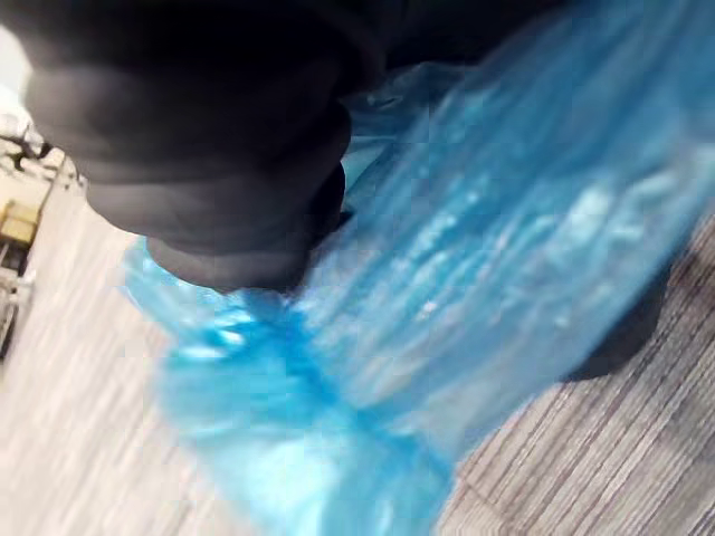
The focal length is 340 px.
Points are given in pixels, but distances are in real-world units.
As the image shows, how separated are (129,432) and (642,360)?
115.6cm

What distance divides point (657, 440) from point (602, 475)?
2.02 inches

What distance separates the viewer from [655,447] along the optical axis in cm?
26.6

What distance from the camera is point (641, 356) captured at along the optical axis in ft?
0.932

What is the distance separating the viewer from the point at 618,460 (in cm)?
27.9

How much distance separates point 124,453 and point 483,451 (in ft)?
3.318

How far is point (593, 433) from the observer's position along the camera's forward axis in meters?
0.294

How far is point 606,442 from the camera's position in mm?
288

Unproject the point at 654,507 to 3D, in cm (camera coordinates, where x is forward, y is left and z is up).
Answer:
(25.8, -23.7, -17.7)

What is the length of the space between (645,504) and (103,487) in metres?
1.267

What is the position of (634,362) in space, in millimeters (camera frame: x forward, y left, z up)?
(287, -240, -70)

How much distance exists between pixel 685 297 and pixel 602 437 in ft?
0.438

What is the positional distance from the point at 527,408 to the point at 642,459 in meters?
0.089

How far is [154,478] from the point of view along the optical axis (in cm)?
81.1

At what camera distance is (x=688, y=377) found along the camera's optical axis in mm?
262

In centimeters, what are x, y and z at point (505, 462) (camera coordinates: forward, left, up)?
(33.5, -15.4, -18.0)

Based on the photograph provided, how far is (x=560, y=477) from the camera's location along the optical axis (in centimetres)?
30.3

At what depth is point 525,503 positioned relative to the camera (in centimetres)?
31.7
